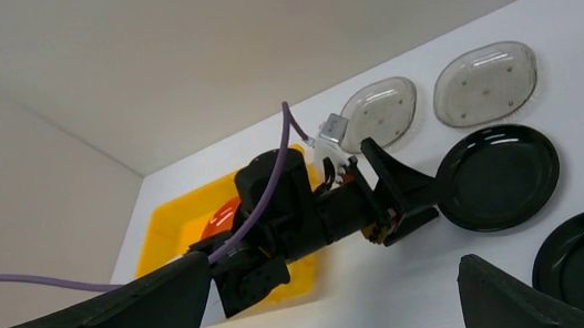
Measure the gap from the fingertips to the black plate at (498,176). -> 433 millimetres
